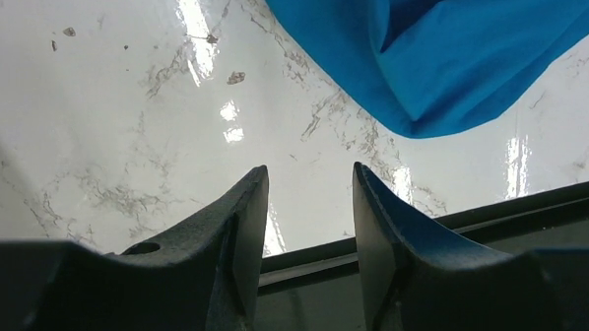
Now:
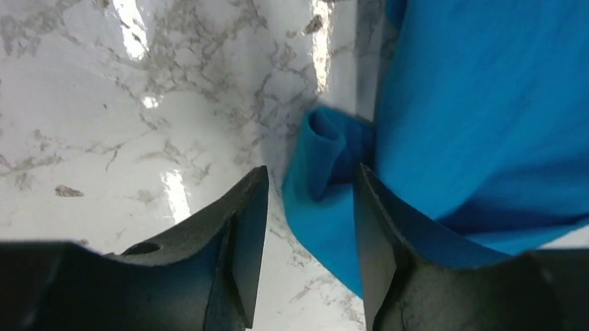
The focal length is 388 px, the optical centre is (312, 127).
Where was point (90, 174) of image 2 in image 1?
out of view
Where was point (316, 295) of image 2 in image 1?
[330, 130]
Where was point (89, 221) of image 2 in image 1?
[69, 1]
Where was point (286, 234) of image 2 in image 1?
[270, 26]
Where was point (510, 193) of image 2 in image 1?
out of view
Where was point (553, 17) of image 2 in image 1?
out of view
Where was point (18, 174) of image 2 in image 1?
out of view
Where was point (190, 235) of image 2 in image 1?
on the gripper
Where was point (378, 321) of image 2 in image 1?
on the gripper
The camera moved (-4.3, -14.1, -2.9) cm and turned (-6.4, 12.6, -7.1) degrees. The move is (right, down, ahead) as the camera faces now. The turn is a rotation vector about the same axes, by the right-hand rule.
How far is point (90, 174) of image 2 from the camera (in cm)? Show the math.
Match in image 1: out of view, so can't triangulate
Depth ≈ 16.4 cm
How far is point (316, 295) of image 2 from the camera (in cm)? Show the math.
Match in image 1: (330, 130)
Lens distortion: small
With the camera's turn undone = (330, 130) rotated by (6.4, -12.6, 7.1) degrees = (246, 83)
Parallax in y = 83 − 295 = -212 px
Pixels from centre = 83 − 127 = -44 px
Depth = (focal length × move down − pixels from centre × move ahead) / parallax = (388 × (-14.1) − (-44) × (-2.9)) / (-212) = (-5470.8 − 127.6) / (-212) = -5598.4 / (-212) = 26.4 cm
